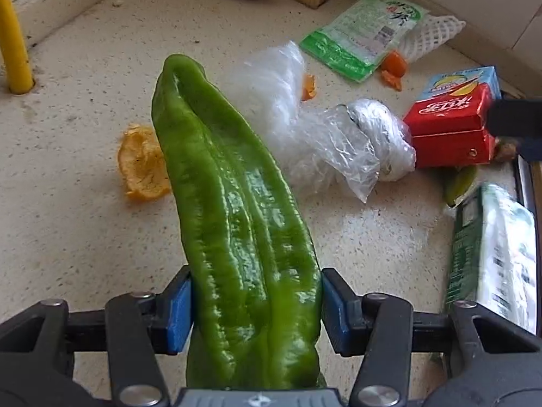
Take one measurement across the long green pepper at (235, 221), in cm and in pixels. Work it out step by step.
Real size ~ 4.1 cm
Opposite edges: (180, 229), (299, 213)
Apparent size = sqrt((299 - 180)**2 + (229 - 213)**2) = 120 px
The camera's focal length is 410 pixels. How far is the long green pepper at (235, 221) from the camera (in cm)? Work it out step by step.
Depth = focal length * real size / apparent size = 410 * 4.1 / 120 = 14.0 cm
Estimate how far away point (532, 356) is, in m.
0.063
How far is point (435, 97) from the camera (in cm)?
31.6
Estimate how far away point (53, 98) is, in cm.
25.4
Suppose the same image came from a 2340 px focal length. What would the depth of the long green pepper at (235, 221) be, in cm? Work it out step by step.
Depth = focal length * real size / apparent size = 2340 * 4.1 / 120 = 80.0 cm
